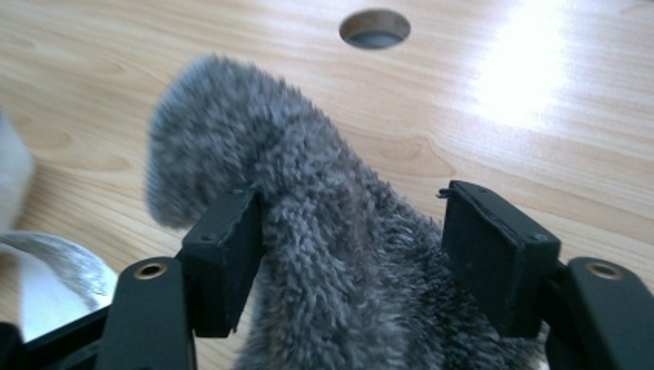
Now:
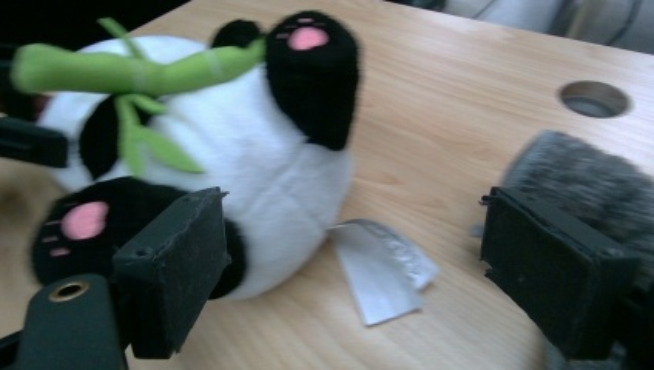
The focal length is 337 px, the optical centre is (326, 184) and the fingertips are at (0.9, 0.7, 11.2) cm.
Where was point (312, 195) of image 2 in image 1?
out of view
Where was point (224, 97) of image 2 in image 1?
out of view
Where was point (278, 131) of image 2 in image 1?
out of view
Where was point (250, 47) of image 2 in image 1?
out of view
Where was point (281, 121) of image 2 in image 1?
out of view
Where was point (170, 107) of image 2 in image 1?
out of view
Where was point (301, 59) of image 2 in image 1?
out of view
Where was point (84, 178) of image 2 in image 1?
out of view
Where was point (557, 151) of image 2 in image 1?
[202, 87]
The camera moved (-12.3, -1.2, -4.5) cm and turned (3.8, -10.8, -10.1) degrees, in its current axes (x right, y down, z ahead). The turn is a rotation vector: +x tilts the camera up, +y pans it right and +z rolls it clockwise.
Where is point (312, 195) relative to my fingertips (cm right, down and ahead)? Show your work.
Match in image 1: out of view, so can't triangulate
Depth by eye ≈ 17.5 cm
Right of the camera = (x - centre x) × depth / focal length = (312 - 326) × 17.5 / 337 = -0.7 cm
Down from the camera = (y - centre y) × depth / focal length = (195 - 184) × 17.5 / 337 = 0.6 cm
From the fingertips = (right, down, depth) - fingertips = (-0.7, 0.6, 17.5) - (0.9, 0.7, 11.2) = (-1.6, -0.1, 6.3) cm
Would closing now pinch that exact spot? no
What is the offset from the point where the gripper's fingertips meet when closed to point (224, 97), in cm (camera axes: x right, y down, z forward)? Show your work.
Match in image 1: out of view, so can't triangulate
Depth by eye ≈ 16.3 cm
Right of the camera = (x - centre x) × depth / focal length = (224 - 326) × 16.3 / 337 = -4.9 cm
Down from the camera = (y - centre y) × depth / focal length = (97 - 184) × 16.3 / 337 = -4.2 cm
From the fingertips = (right, down, depth) - fingertips = (-4.9, -4.2, 16.3) - (0.9, 0.7, 11.2) = (-5.8, -4.9, 5.1) cm
Would closing now pinch that exact spot? no
